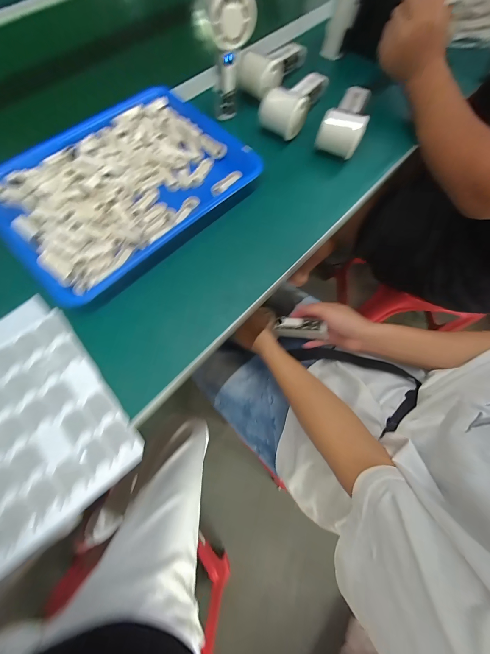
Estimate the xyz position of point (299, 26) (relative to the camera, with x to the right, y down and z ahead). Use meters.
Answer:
(0.119, -0.660, 0.526)

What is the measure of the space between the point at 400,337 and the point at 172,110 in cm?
51.2

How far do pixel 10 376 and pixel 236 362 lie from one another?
1.110 feet

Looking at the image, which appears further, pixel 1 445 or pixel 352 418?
pixel 352 418

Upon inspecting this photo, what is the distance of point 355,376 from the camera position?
1.427 ft

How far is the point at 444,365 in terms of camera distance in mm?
392

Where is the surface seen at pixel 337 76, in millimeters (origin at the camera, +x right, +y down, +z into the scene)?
(180, -494, 482)

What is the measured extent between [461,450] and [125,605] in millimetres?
482

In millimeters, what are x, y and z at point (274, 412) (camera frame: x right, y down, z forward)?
(48, 140, 450)

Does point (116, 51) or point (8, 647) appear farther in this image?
point (116, 51)

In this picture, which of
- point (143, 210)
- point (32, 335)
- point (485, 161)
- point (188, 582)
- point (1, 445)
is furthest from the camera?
point (188, 582)

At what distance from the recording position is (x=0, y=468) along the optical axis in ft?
0.83

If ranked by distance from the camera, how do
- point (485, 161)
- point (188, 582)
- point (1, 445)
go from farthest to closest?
point (188, 582) → point (485, 161) → point (1, 445)

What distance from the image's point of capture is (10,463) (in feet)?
0.84

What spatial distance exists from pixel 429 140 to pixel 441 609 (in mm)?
585

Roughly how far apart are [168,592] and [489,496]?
1.503 feet

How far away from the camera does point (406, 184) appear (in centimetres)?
52.8

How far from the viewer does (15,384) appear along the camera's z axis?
27.6 centimetres

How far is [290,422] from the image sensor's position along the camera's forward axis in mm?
409

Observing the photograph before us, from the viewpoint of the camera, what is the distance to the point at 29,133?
0.44 metres

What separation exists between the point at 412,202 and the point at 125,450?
26.61 inches

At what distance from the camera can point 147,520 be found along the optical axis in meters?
0.47

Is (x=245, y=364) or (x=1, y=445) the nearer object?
(x=1, y=445)
